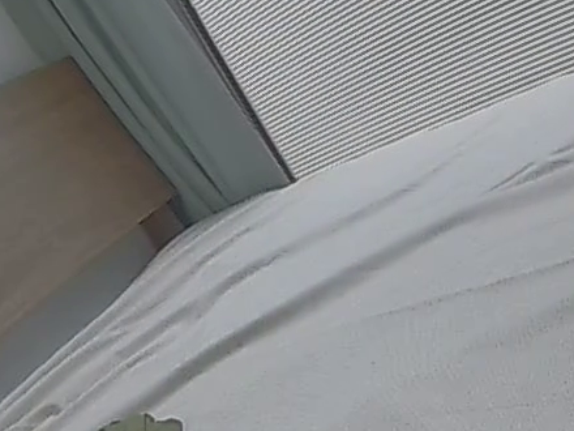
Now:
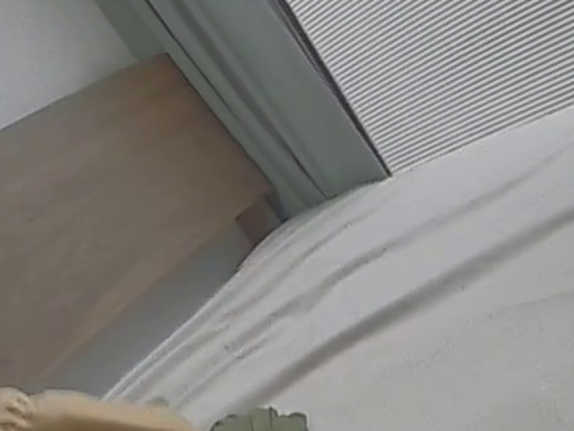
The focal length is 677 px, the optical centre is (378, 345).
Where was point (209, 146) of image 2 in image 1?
[114, 152]
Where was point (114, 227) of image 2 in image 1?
[15, 233]
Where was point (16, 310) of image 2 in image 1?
out of view
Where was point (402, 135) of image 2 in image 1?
[308, 142]
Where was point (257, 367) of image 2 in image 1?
[145, 373]
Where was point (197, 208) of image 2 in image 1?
[100, 213]
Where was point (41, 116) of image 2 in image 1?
out of view
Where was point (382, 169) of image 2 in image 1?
[286, 175]
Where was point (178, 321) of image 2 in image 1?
[80, 328]
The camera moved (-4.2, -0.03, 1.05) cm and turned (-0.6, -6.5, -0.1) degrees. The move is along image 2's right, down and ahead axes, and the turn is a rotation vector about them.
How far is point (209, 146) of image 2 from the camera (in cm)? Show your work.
Same point in image 1: (114, 152)
Lens distortion: too large to triangulate
Depth by eye: about 140.4 cm
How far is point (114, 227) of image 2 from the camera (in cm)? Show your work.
Same point in image 1: (15, 233)
Lens distortion: too large to triangulate
Depth by eye: about 120.0 cm
